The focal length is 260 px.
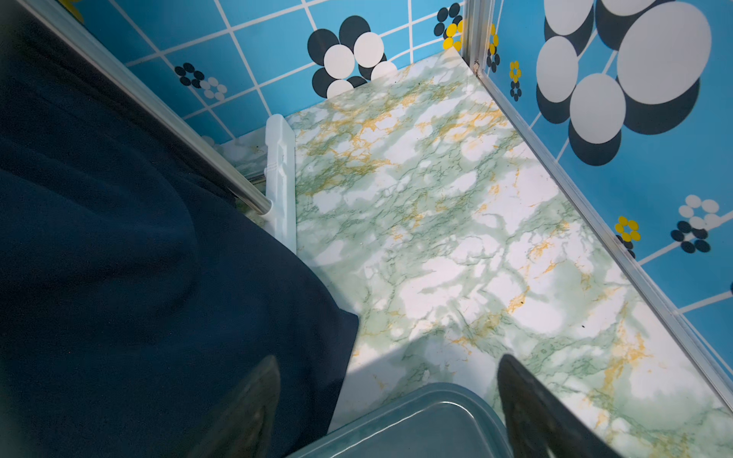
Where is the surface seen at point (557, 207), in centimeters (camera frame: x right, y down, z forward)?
(22.5, -2.0, 32.7)

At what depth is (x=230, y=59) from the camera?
0.404m

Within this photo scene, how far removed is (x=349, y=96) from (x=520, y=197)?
1.152 feet

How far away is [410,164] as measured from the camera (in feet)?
1.303

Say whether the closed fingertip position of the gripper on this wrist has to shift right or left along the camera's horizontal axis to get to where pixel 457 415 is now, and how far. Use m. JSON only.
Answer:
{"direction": "right", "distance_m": 0.076}

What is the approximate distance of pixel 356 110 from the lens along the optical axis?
47.2 centimetres

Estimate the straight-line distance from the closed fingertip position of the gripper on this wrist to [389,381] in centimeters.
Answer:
21.3

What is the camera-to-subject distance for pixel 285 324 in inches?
9.76

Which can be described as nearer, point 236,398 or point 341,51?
point 236,398

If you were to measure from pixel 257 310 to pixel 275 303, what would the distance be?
0.83 inches

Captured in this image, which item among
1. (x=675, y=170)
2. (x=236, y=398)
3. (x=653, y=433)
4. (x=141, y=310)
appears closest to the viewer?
(x=236, y=398)

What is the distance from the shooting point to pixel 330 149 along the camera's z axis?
0.442m

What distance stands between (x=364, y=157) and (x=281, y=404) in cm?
32.5

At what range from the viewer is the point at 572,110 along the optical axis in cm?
34.3

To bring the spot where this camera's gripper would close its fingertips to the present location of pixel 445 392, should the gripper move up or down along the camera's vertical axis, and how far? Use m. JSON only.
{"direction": "down", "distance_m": 0.082}

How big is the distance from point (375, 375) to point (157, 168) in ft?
0.924

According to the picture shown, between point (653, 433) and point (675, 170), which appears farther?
point (675, 170)

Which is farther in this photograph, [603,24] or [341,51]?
[341,51]

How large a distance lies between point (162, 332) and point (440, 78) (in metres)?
0.502

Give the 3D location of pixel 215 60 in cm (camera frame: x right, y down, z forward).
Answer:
(-25.9, -23.9, 39.9)

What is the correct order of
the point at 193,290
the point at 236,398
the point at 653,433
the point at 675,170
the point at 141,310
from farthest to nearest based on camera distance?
the point at 675,170 → the point at 653,433 → the point at 193,290 → the point at 141,310 → the point at 236,398

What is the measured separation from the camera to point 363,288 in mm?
328

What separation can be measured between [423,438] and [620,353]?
21.0 centimetres

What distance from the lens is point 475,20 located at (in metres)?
0.451

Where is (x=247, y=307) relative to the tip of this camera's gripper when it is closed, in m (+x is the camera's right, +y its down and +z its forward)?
(-0.117, 0.017, 0.128)

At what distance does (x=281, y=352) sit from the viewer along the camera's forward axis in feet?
0.761

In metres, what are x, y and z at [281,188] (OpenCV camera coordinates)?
(-0.146, -0.049, 0.375)
